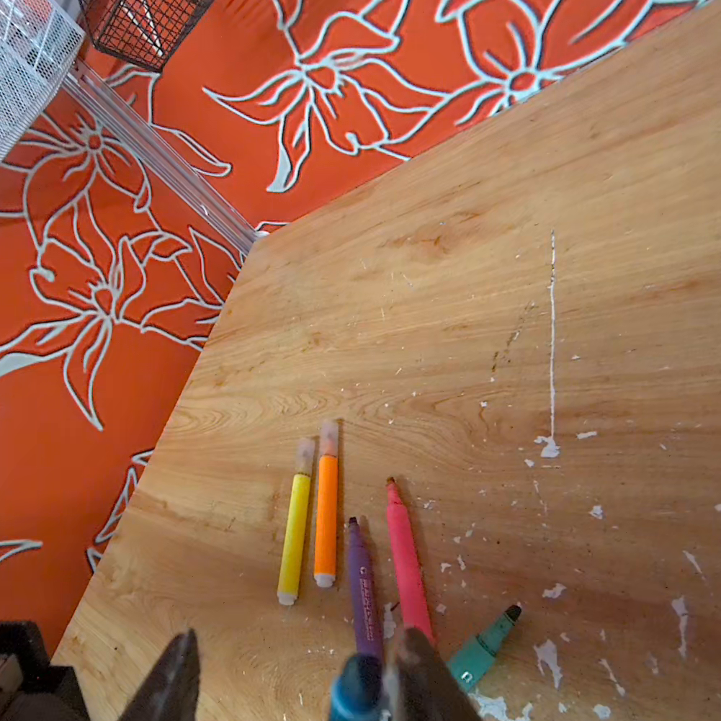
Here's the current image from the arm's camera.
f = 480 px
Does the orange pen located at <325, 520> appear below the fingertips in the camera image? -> no
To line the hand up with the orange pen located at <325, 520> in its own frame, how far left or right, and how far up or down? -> right by 1 inch, then down by 7 inches
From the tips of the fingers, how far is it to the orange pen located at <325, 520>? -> 11 inches
